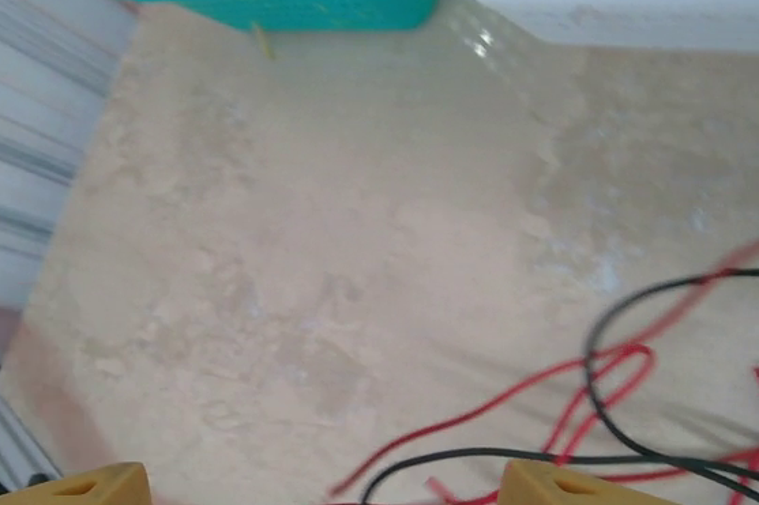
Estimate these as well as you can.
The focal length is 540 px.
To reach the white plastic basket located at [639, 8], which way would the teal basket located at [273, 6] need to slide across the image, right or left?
right

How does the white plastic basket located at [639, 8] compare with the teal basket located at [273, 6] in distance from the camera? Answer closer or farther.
closer

